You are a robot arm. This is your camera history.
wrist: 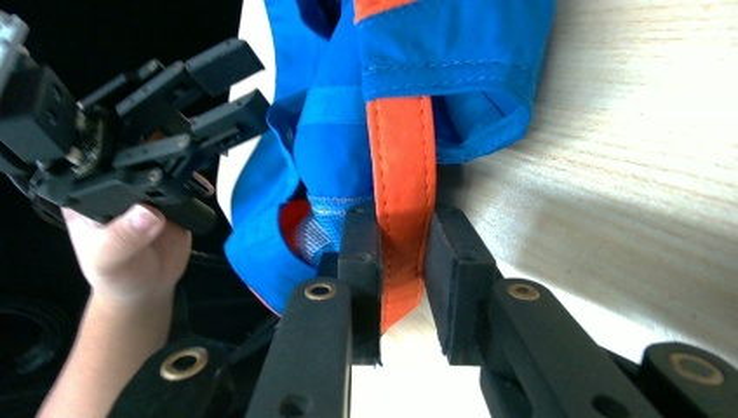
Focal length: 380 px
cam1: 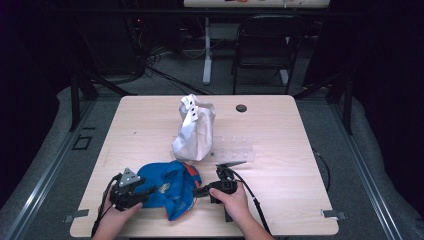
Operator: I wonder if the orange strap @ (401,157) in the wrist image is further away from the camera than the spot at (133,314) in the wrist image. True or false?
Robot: False.
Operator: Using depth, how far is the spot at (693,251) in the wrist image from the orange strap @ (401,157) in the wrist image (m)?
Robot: It's about 0.064 m.
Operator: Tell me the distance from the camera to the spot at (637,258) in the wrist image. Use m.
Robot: About 0.085 m from the camera.
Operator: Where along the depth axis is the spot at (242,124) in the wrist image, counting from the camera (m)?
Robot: I'd say 0.202 m.
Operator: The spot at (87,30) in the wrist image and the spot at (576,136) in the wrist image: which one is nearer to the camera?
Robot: That's the spot at (576,136) in the wrist image.
